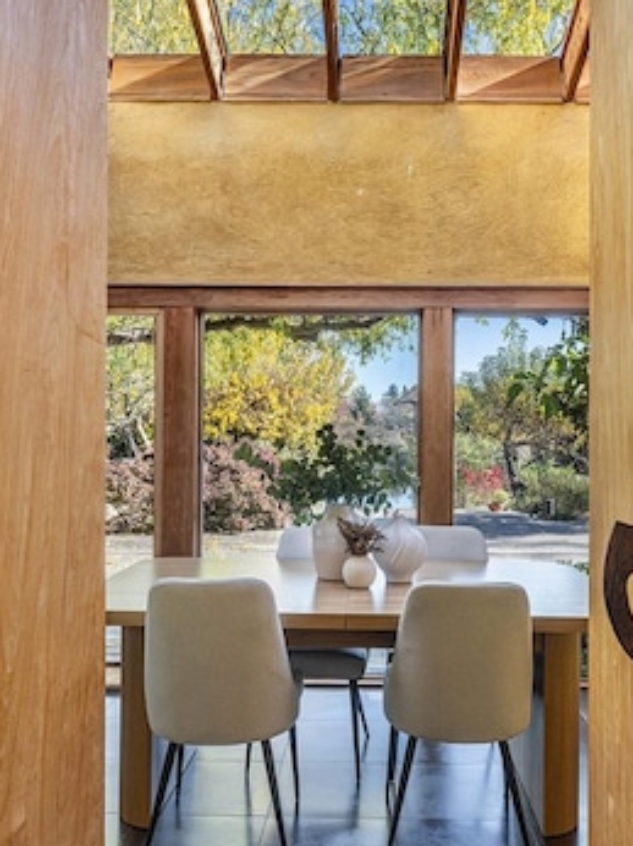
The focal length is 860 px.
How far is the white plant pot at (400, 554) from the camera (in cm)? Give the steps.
Opposite edges: (400, 516), (400, 584)
Actual size ≈ 25.8 cm
Apparent size = 584 - 516 = 68 px
Distance from the camera = focal length * actual size / apparent size = 860 * 25.8 / 68 = 326.3 cm
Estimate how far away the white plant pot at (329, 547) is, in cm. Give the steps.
Opposite edges: (334, 504), (324, 581)
Actual size ≈ 29.8 cm
Apparent size = sqrt((334 - 324)^2 + (581 - 504)^2) = 78 px
Distance from the camera = focal length * actual size / apparent size = 860 * 29.8 / 78 = 328.6 cm
